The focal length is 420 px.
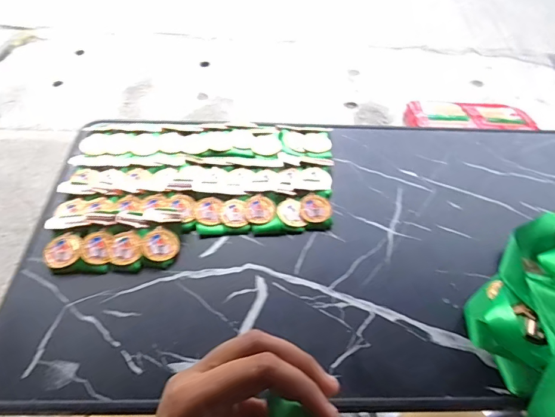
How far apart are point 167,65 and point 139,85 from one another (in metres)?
0.21

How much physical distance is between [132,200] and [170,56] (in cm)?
179.0

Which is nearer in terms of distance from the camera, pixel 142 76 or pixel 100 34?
pixel 142 76

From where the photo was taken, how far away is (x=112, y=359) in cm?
38.7

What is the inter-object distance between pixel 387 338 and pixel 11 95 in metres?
2.03

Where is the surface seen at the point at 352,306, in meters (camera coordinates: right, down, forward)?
(0.078, 0.101, 0.435)

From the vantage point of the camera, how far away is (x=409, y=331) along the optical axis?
42.0 centimetres

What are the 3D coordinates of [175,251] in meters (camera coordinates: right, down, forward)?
(-0.111, 0.046, 0.460)

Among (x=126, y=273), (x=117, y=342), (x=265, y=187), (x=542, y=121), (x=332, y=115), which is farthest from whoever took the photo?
(x=542, y=121)

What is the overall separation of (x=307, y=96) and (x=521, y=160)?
1.52 meters

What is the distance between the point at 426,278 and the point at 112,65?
1.99 meters

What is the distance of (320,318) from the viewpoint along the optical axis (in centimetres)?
42.5

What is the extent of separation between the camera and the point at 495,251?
0.48 m

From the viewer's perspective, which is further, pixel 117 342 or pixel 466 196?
pixel 466 196

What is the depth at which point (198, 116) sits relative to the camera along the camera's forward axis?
1.85m

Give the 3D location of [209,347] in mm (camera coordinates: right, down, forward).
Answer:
(-64, 131, 398)

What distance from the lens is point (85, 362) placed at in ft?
1.26

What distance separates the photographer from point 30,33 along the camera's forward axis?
2.15 m

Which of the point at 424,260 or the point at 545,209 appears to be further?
the point at 545,209

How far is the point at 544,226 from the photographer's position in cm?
47.7

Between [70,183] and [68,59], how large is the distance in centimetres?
187.5

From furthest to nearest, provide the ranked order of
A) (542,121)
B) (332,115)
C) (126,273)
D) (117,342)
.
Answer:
(542,121), (332,115), (126,273), (117,342)

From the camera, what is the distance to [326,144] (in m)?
0.59
